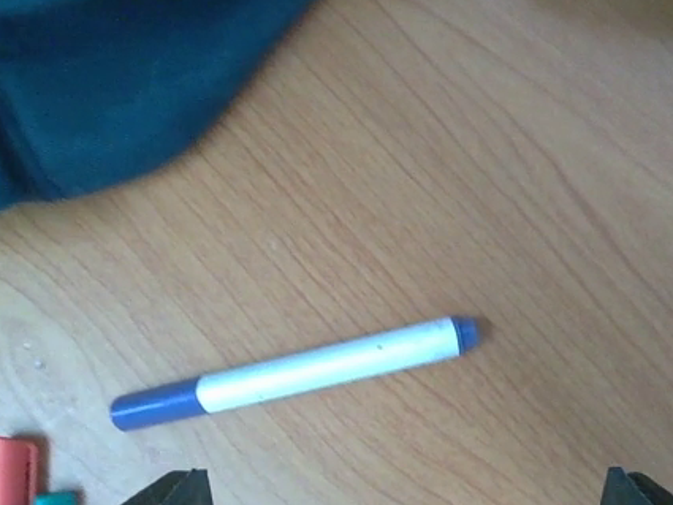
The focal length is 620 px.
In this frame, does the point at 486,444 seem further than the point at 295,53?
No

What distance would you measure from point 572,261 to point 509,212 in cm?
2.8

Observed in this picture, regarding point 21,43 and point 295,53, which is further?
point 295,53

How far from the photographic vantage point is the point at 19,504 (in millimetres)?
207

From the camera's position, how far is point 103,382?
8.68 inches

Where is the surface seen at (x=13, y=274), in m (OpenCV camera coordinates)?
(-0.116, 0.008, 0.234)

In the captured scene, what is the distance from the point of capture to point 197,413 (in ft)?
0.680

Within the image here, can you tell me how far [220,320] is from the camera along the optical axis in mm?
220

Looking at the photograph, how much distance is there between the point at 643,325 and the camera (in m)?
0.199

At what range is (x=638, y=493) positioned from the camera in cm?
8.0

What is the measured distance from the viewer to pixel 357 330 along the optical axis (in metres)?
0.212

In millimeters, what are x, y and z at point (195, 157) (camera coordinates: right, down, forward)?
(-51, -34, 235)

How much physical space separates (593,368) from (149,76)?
17.7 centimetres

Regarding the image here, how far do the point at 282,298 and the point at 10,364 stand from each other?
0.324 ft

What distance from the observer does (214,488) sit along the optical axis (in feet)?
0.678

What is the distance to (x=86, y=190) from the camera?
225 millimetres

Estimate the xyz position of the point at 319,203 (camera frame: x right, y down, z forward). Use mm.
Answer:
(-6, -17, 225)

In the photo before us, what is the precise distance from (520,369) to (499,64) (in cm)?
11.2

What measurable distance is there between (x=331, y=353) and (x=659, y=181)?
0.130 m

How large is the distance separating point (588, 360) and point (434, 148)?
92 millimetres
